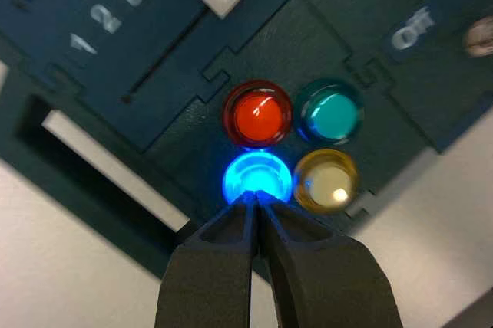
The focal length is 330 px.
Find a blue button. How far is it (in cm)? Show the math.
Pixel: (257, 178)
Edges: (224, 177), (290, 175)
Size in the image = √((290 − 224)² + (177 − 175)²) = 66 px
Physical size ≈ 3.1 cm
Depth = focal length × physical size / size in the image = 330 × 3.1 / 66 = 15.5 cm
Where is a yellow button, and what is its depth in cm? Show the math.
Pixel: (325, 179)
Edges: (323, 213), (328, 148)
Size in the image = √((328 − 323)² + (213 − 148)²) = 65 px
Physical size ≈ 3.2 cm
Depth = focal length × physical size / size in the image = 330 × 3.2 / 65 = 16.2 cm
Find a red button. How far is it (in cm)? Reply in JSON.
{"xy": [257, 113], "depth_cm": 14.4}
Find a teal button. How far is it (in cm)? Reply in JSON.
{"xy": [329, 112], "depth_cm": 14.6}
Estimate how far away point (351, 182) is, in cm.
15.8
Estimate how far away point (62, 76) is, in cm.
14.3
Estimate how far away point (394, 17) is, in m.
0.147
